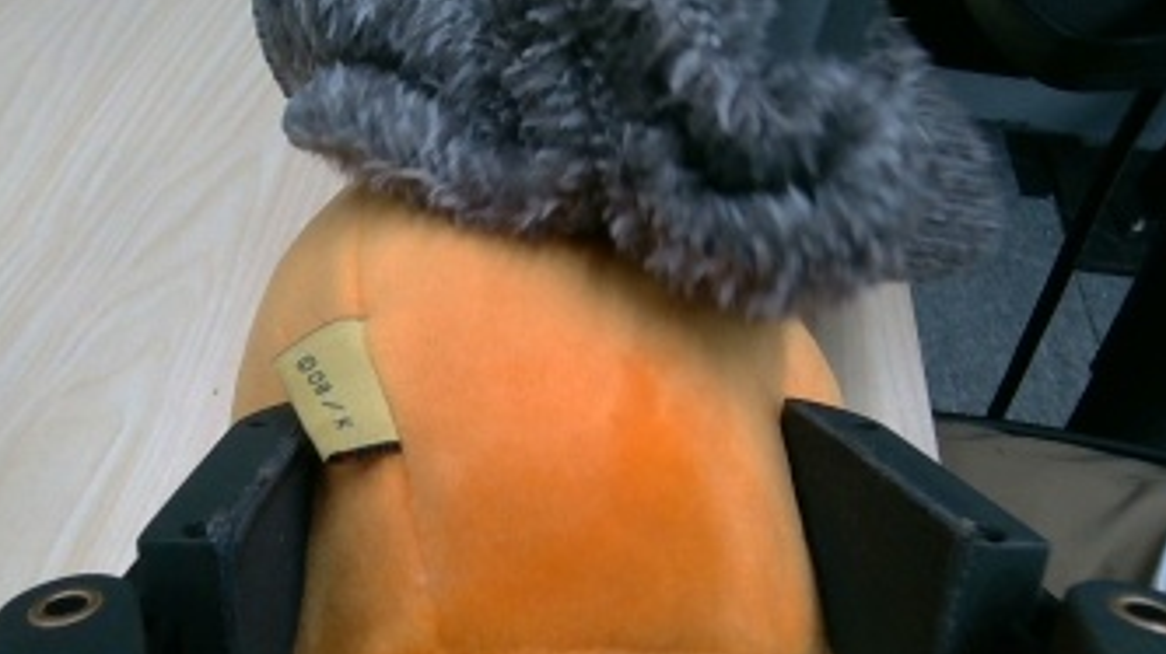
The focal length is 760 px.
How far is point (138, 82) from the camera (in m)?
0.333
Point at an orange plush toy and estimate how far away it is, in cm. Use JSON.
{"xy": [565, 561], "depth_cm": 7.7}
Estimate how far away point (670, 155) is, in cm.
8.7
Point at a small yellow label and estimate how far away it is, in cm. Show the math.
Location: (337, 389)
Endpoints: (316, 330), (353, 450)
Apparent size = √((353 − 316)² + (450 − 330)²) = 126 px
Physical size ≈ 1.5 cm
Distance from the camera = focal length × physical size / apparent size = 760 × 1.5 / 126 = 9.0 cm
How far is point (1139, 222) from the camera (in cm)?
113.0
